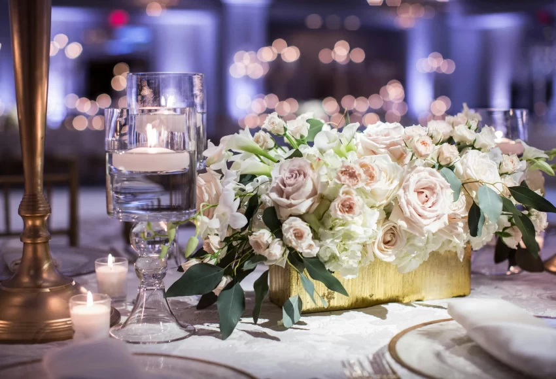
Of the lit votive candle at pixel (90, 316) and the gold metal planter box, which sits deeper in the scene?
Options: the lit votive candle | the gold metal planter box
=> the gold metal planter box
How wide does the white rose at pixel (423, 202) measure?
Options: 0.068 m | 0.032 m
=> 0.068 m
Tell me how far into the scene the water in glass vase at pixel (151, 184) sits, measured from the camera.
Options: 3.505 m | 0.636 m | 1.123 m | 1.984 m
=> 1.123 m
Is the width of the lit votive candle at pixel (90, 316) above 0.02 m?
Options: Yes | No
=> Yes
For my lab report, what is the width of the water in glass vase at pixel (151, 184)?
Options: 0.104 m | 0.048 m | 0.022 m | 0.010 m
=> 0.104 m
